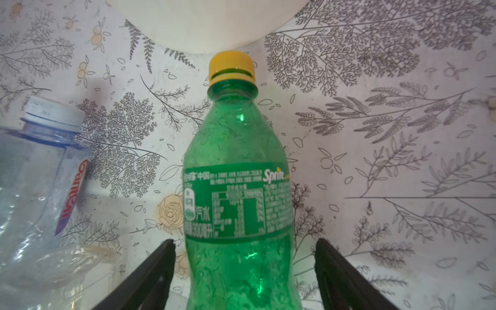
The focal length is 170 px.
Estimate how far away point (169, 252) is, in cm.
8.8
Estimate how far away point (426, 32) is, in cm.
12.1
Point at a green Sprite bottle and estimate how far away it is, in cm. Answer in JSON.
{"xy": [236, 185], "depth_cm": 7.5}
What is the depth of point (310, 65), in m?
0.13
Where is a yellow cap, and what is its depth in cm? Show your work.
Position in the image: (231, 65)
Edges: (209, 68), (253, 66)
Apparent span = sqrt((253 - 209)^2 + (68 - 66)^2) = 44 px
Physical span ≈ 2.7 cm
Depth = focal length * physical span / apparent span = 170 * 2.7 / 44 = 10.4 cm
